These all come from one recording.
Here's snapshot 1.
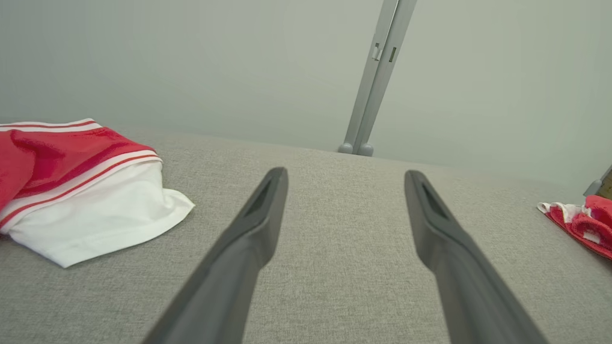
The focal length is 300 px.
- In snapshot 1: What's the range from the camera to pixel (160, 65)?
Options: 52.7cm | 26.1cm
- 52.7cm
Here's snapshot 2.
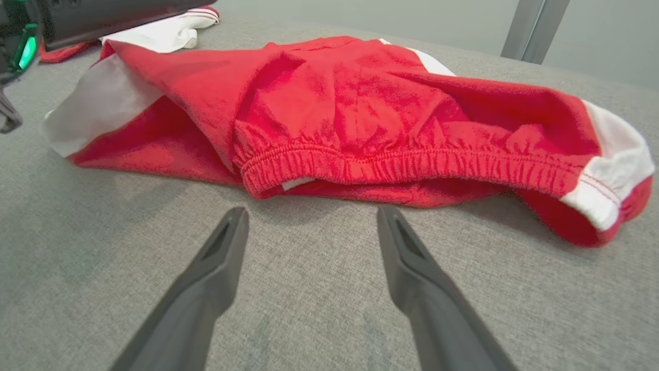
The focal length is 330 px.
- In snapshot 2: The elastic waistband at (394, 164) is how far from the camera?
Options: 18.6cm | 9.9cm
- 18.6cm
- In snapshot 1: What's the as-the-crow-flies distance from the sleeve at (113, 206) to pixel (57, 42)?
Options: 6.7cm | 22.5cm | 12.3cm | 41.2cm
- 41.2cm
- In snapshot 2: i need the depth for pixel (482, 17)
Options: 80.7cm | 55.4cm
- 55.4cm
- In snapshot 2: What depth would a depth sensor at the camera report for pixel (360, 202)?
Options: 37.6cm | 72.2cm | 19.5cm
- 19.5cm
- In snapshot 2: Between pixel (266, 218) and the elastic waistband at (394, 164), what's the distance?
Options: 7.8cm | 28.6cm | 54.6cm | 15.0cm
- 7.8cm
